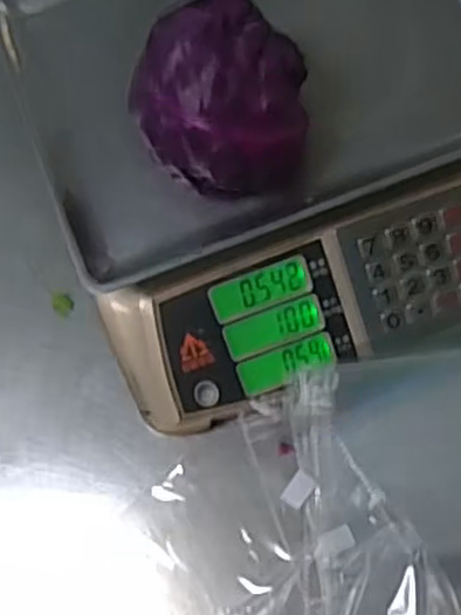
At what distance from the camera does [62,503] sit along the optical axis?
612mm

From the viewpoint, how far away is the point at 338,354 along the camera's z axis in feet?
1.92

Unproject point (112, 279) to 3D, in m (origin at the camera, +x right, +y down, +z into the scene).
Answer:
(-0.077, -0.018, 0.540)

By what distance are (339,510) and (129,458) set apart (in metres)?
0.17

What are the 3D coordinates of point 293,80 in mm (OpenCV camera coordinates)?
(39, -136, 492)

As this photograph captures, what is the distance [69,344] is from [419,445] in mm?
284

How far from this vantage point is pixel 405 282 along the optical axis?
0.58 meters

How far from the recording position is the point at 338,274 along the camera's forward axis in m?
0.57

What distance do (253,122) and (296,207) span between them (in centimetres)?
9.0

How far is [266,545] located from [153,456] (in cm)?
11.0

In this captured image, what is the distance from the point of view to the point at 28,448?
623 millimetres

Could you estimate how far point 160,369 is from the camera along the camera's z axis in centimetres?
57.4

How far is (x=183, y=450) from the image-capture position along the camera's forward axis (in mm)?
607

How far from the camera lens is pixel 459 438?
1.906 ft

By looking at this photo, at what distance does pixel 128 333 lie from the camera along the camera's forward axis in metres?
0.57

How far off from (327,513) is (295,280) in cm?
17.5

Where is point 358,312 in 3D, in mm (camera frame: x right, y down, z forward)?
(94, 4, 579)

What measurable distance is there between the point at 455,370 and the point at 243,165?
0.748ft
